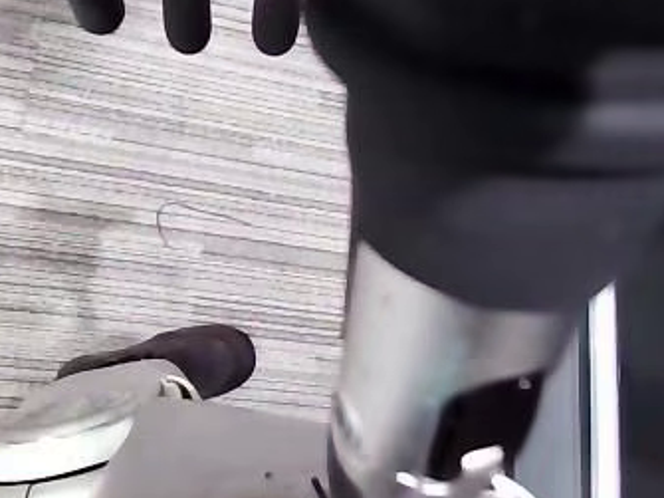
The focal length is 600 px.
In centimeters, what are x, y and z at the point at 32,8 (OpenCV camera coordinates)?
(-29.5, -23.7, 54.0)

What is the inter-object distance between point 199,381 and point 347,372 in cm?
48.1

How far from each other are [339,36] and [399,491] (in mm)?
72

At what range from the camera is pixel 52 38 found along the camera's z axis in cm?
54.6

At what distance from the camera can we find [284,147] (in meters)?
0.62

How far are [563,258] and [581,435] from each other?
1.737 ft

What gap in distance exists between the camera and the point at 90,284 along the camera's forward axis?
1.764 feet

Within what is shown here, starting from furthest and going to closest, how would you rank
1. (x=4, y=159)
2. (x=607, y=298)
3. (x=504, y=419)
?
(x=607, y=298)
(x=4, y=159)
(x=504, y=419)

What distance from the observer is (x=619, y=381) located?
0.58 metres

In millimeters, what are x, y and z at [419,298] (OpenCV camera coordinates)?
(11, 6, 78)

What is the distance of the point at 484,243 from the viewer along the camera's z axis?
7.0 centimetres

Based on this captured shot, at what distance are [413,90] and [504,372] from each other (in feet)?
0.13

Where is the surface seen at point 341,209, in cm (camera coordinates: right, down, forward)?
(1.0, -4.3, 63.8)

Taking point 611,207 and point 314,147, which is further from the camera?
point 314,147

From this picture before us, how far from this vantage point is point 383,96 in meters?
0.06

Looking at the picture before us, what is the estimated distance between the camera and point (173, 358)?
21.08 inches

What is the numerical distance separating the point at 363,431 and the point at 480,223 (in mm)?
43

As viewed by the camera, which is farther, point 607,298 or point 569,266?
point 607,298

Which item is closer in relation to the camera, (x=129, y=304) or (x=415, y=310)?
(x=415, y=310)

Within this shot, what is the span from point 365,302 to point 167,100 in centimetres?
55.1

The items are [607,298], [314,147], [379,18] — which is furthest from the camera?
[314,147]

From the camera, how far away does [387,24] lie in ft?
0.20

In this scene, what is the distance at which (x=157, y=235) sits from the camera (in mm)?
565
